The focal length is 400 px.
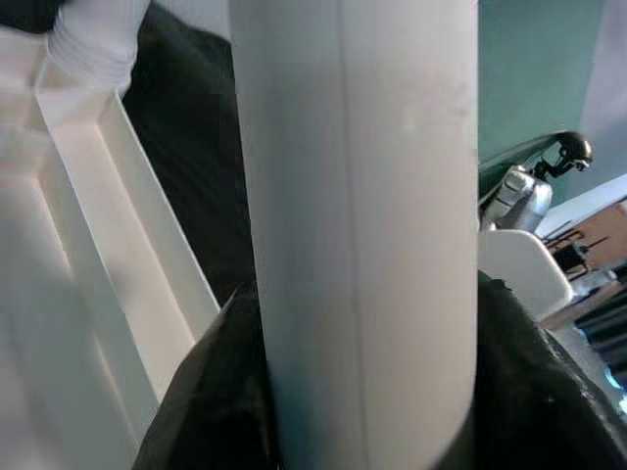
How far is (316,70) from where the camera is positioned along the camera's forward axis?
55 mm

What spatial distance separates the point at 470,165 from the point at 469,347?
0.028m

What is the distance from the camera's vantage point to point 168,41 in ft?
1.261

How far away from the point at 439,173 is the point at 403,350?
0.084 ft

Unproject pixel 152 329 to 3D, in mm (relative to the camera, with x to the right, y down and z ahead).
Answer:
(-90, 52, 214)

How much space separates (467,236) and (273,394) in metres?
0.040

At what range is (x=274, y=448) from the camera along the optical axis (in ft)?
0.211

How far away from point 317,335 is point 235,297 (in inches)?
0.95

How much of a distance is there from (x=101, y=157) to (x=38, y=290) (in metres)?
0.100

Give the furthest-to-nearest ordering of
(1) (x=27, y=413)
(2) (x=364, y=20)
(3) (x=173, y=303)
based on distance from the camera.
(3) (x=173, y=303)
(1) (x=27, y=413)
(2) (x=364, y=20)

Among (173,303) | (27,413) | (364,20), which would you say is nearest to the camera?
(364,20)

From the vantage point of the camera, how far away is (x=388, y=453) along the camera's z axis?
0.189 feet

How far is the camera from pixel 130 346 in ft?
0.629

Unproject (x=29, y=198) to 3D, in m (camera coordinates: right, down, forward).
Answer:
(-0.163, -0.020, 0.222)

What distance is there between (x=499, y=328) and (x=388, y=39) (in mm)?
47

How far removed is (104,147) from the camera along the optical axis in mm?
262

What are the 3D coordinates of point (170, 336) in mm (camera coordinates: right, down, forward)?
(-82, 57, 219)

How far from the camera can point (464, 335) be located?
0.061 m

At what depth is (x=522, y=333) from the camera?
0.061m

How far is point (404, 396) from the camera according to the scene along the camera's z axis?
0.056 metres

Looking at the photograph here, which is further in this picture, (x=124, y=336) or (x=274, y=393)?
(x=124, y=336)

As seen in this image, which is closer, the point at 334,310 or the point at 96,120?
the point at 334,310
